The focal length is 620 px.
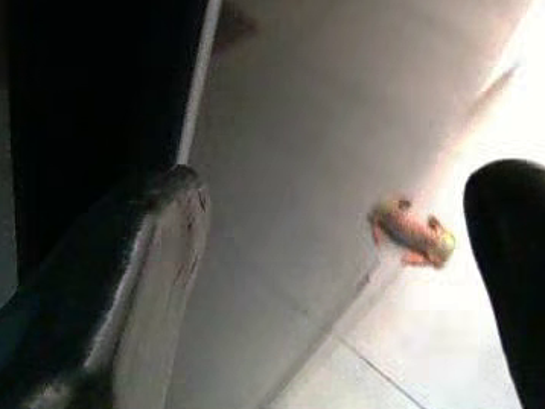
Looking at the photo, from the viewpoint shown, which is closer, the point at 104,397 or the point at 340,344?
the point at 104,397

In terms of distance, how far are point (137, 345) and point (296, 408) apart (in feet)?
2.66

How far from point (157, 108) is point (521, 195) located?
3.60 inches

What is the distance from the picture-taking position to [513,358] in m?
0.09

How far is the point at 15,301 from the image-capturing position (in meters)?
0.07

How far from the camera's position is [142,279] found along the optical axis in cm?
7.1

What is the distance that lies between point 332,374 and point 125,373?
835 mm

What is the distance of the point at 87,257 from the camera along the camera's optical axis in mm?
72

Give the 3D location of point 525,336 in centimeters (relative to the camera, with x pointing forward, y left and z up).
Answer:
(8.4, -3.5, -1.8)

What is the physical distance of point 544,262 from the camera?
0.257 ft

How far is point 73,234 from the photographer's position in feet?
0.25

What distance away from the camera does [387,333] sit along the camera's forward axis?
0.90 m

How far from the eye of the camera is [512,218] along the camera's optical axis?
88mm

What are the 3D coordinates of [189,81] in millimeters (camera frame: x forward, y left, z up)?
(146, 20, 30)

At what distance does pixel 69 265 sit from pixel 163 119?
86mm

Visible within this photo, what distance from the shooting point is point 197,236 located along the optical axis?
104 mm

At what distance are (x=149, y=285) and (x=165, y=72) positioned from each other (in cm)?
7.9

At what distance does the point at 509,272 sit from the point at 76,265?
0.06 m

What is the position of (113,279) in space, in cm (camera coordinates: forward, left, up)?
(6.8, 1.7, -0.8)
